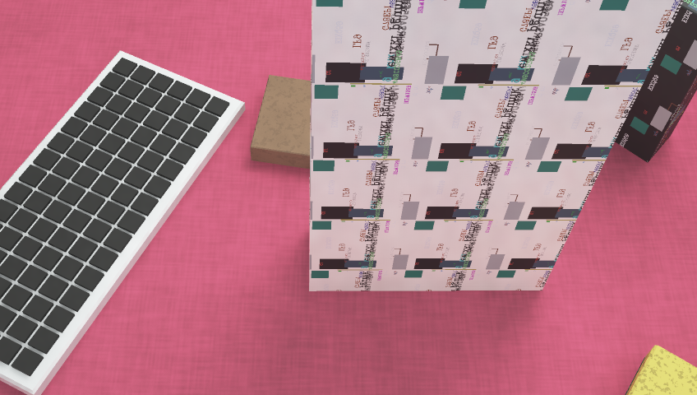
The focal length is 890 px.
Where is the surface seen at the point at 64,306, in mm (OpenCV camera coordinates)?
(-213, 82, 667)

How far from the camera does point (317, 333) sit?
0.679m

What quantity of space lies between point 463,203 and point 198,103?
28.7cm

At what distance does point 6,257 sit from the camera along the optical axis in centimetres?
68.7

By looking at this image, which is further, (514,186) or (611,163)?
(611,163)

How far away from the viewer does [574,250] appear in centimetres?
73.0

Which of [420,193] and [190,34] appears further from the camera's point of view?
[190,34]

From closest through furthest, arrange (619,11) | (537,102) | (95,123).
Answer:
1. (619,11)
2. (537,102)
3. (95,123)

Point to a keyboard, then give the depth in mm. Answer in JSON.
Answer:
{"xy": [96, 206], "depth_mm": 713}

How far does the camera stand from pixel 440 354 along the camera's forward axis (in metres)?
0.674

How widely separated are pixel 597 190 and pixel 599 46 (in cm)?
31.2

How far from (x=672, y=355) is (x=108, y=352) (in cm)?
41.8

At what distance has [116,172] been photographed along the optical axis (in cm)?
73.2

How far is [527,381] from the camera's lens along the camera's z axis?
2.183 feet

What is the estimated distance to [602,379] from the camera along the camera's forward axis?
66.9 cm

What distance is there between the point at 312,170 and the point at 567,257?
26.8 centimetres

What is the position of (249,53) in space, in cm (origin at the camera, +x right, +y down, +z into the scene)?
(-9.3, -13.4, 83.1)

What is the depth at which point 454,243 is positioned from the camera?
64.1 centimetres
